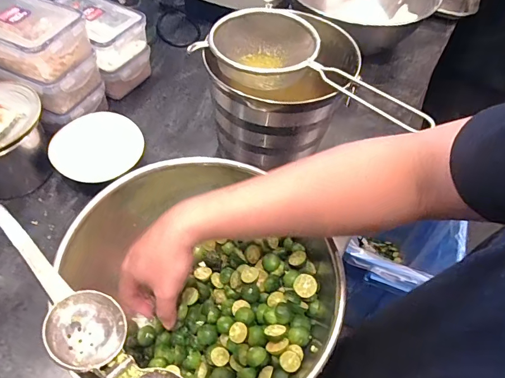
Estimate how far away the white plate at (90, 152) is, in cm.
61.3
